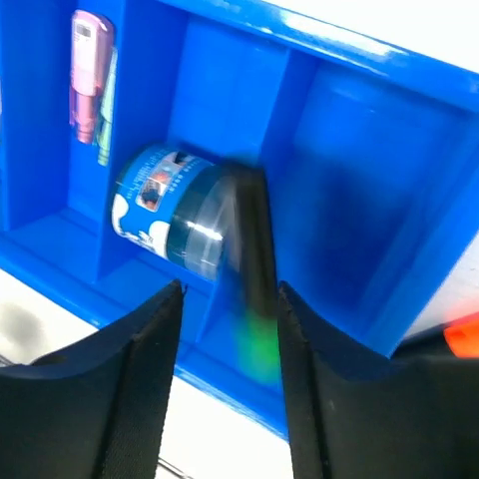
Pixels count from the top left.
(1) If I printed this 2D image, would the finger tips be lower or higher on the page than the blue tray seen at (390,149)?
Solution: In the 2D image, the finger tips appear lower than the blue tray seen at (390,149).
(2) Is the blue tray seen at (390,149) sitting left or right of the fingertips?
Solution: right
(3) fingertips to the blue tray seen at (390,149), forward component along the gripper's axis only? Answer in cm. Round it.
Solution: About 9 cm, forward only.
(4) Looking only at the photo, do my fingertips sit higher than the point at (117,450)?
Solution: Yes.
